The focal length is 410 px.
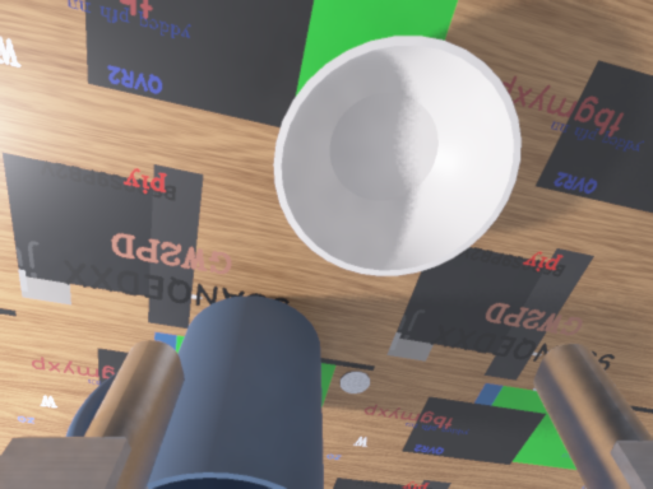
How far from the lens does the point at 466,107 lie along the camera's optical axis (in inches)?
6.99

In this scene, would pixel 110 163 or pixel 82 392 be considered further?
pixel 82 392

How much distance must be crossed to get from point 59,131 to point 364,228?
153 mm

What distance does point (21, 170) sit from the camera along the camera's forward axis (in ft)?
0.662

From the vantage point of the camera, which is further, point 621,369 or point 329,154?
point 621,369

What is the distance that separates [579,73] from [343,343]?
19.2 centimetres

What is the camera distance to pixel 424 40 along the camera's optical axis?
0.145 m

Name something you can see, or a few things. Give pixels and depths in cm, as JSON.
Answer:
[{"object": "mug", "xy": [240, 401], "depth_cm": 17.5}, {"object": "bowl", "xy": [397, 155], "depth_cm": 20.0}, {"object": "coin", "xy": [355, 381], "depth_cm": 27.6}]

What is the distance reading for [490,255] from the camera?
23.4 cm

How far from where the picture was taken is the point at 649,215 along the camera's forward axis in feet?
0.737

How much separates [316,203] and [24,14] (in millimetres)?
145

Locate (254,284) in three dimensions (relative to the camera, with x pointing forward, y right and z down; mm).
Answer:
(238, -42, 23)

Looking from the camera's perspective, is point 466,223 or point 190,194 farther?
point 190,194

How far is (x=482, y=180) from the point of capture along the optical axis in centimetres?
18.6

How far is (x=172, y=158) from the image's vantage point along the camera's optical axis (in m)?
0.201

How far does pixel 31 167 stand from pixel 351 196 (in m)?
0.159

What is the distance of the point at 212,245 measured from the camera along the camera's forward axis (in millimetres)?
225

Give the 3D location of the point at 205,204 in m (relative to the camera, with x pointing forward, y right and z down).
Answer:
(0.214, -0.063, -0.021)
